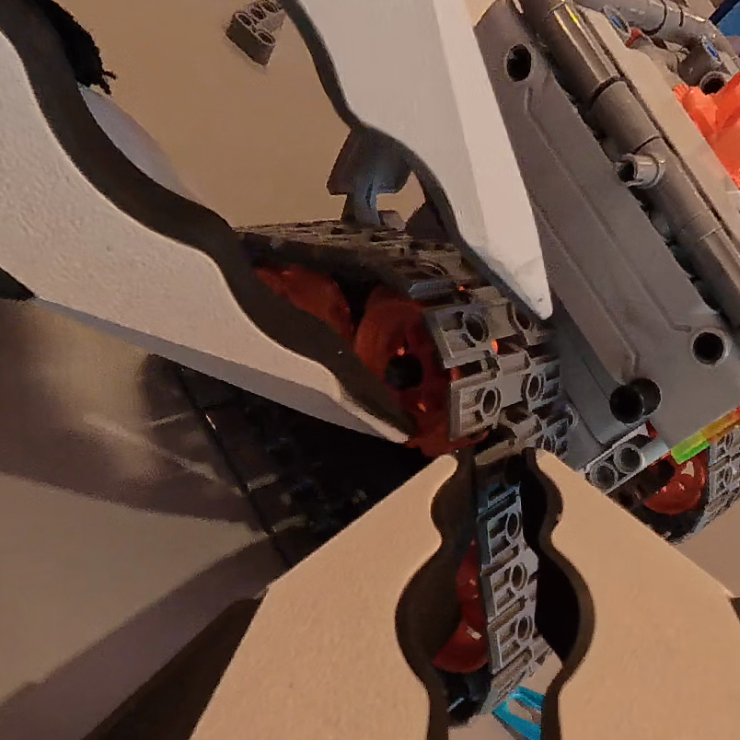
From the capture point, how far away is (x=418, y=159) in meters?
0.117

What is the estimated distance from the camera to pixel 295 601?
3.63 inches

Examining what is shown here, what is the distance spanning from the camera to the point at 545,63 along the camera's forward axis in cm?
14.8

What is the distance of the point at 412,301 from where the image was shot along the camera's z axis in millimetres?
150

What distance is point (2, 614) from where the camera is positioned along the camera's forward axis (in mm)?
152
